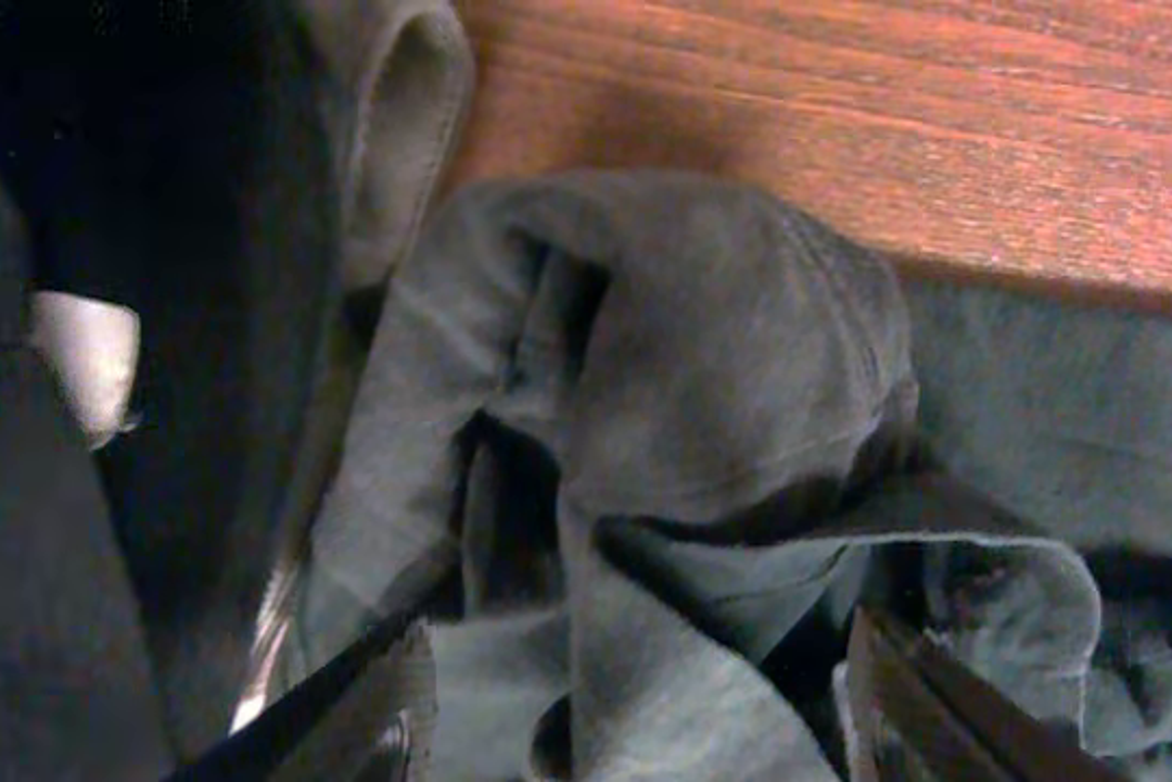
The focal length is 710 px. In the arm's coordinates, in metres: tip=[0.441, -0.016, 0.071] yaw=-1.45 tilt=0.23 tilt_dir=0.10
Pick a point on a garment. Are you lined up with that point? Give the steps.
Garment: pixel (710, 435)
Going straight down, the gripper lands at: (640, 576)
Offset right in the image ≈ 0.011 m
Offset up in the image ≈ 0.023 m
Image right, in the arm's axes = (cos(yaw), sin(yaw)) = (cos(-1.45), sin(-1.45)) = (0.121, -0.993)
Image up, in the arm's axes = (-sin(yaw), cos(yaw)) = (0.993, 0.121)
Move = offset right × image right + offset up × image up = 0.011 × (0.121, -0.993) + 0.023 × (0.993, 0.121) = (0.024, -0.008) m
New position = tip + move = (0.441, -0.016) + (0.024, -0.008) = (0.465, -0.024) m
Distance to move = √(0.024² + (-0.008)²) = 0.025 m
Lined up (within 0.02 m)? 0.025 ≥ 0.02, so no
